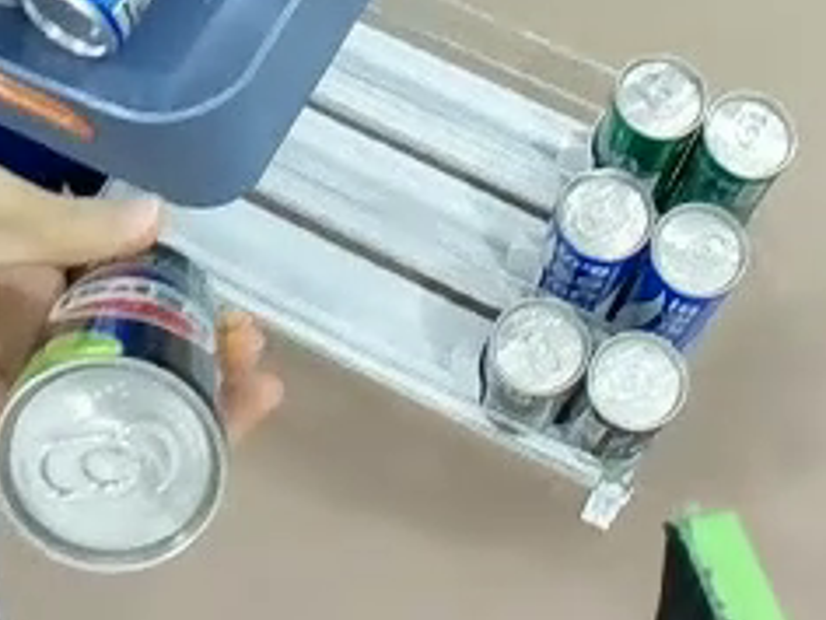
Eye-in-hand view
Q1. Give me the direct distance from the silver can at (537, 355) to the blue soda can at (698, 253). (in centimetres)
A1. Approximately 9.9 cm.

